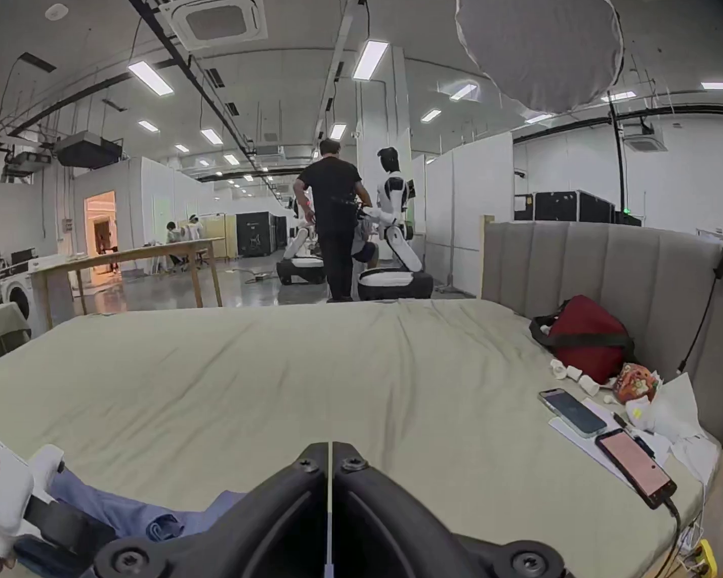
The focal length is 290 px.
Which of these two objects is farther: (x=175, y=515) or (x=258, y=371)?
(x=258, y=371)

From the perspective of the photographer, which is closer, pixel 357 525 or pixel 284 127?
pixel 357 525

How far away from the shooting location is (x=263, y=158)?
749.0cm

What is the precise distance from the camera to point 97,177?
190.50 inches

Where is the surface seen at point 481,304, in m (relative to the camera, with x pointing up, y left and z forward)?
(-0.053, -0.483, 1.098)

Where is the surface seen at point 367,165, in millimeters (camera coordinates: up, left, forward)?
(2573, -165, 5689)

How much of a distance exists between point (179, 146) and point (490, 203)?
26.179 ft

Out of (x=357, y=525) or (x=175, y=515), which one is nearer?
(x=357, y=525)

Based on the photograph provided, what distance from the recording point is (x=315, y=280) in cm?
390.3

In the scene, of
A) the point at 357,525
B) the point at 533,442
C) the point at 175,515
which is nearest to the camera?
the point at 357,525

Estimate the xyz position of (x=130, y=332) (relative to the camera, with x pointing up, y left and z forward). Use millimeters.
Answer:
(-127, 789, 762)

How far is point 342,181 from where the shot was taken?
2.448m

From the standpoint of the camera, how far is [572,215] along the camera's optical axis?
3158 millimetres

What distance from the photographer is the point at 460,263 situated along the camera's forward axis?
331.1 cm

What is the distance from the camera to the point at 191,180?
669.1 centimetres

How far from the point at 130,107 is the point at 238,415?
28.328 feet

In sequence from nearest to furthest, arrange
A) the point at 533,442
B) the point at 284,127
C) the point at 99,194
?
the point at 533,442 < the point at 99,194 < the point at 284,127

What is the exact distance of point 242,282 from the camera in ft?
14.118

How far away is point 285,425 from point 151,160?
806.2 cm

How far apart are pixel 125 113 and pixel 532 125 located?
1064.4 centimetres

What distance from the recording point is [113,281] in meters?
5.139

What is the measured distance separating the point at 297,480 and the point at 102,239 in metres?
8.737

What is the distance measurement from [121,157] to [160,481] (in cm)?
814.4
